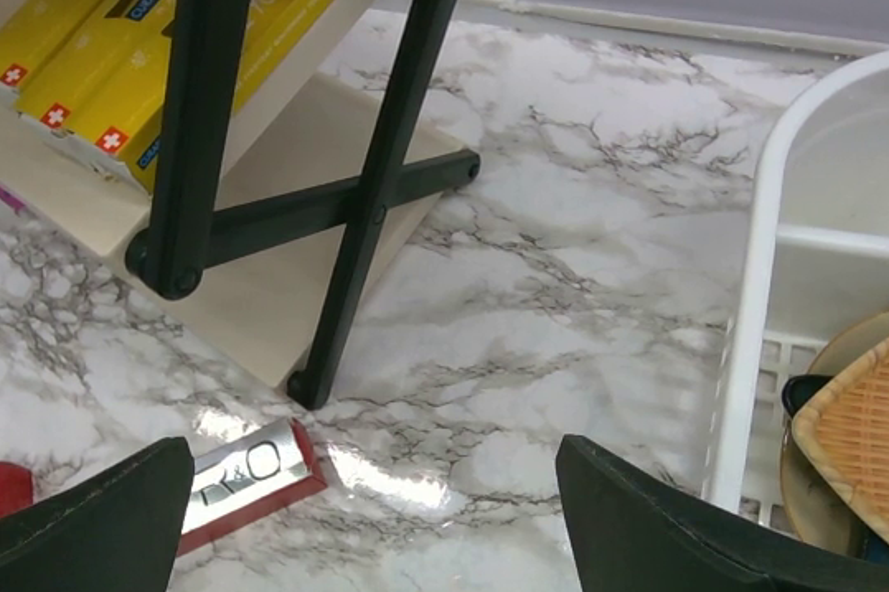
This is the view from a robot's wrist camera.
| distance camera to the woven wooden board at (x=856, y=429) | 34.5 cm |
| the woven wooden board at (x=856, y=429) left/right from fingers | right: 25.5 cm |
